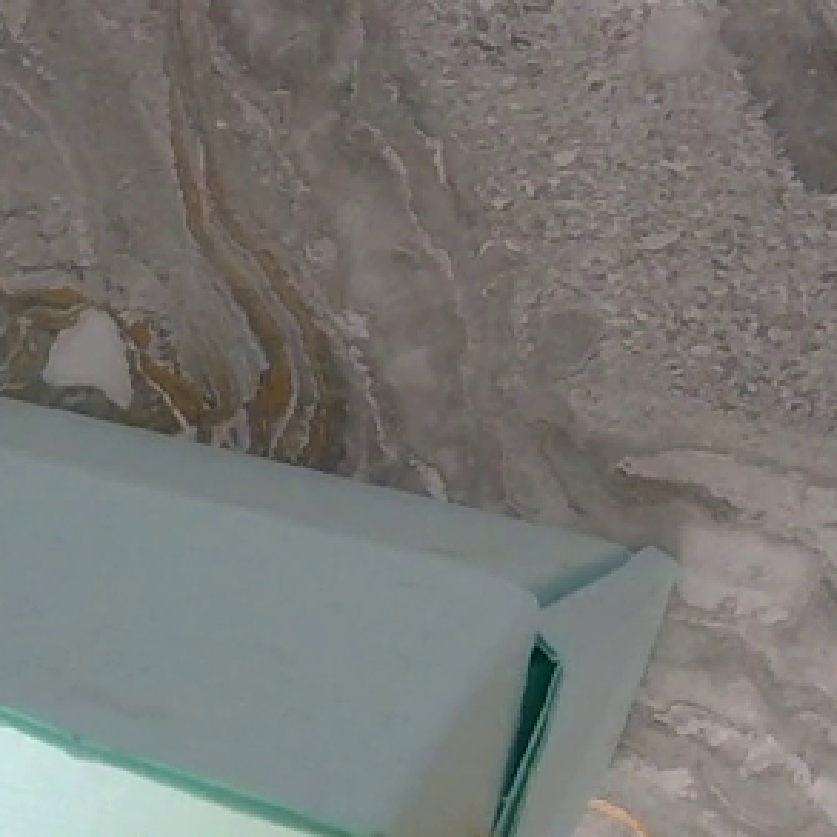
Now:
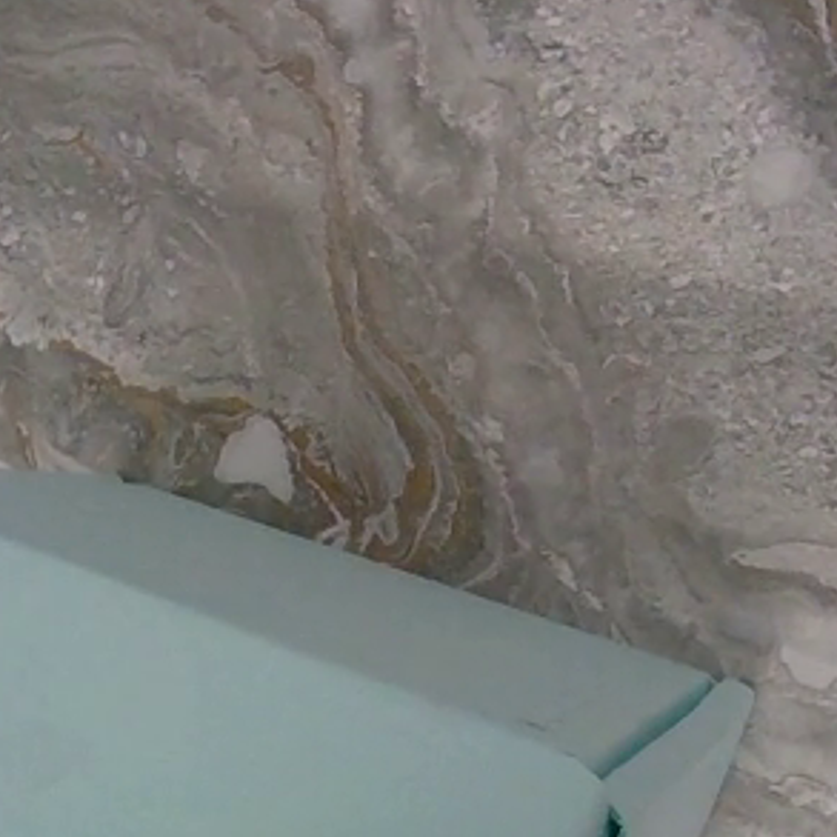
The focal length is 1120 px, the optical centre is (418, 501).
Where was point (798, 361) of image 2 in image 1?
[692, 249]
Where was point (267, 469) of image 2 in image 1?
[102, 370]
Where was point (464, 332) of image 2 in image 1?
[324, 215]
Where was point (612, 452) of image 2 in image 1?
[488, 350]
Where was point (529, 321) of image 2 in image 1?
[397, 202]
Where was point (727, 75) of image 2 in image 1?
out of view
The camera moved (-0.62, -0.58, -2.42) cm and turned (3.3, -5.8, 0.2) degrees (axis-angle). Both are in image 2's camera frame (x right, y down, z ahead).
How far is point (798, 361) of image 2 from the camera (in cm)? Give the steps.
Same point in image 1: (692, 249)
Lens distortion: small
With the camera's turn undone = (692, 249) rotated by (-3.3, 5.8, -0.2) degrees = (811, 308)
Shift in y = 308 - 361 = -53 px
Pixels from centre = 308 - 501 = -193 px
Depth = (focal length * move down - pixels from centre * move ahead) / shift = (1120 * (-0.58) - (-193) * (-2.42)) / (-53) = (-649.6 - 467.06) / (-53) = -1116.66 / (-53) = 21.1 cm
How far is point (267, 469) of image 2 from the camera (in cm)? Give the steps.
Same point in image 1: (102, 370)
Lens distortion: small
With the camera's turn undone = (102, 370) rotated by (-3.3, 5.8, -0.2) degrees = (222, 438)
Shift in x = 222 - 267 = -45 px
Pixels from centre = 222 - 418 = -196 px
Depth = (focal length * move right - pixels from centre * move ahead) / shift = (1120 * (-0.62) - (-196) * (-2.42)) / (-45) = (-694.4 - 474.32) / (-45) = -1168.72 / (-45) = 26.0 cm
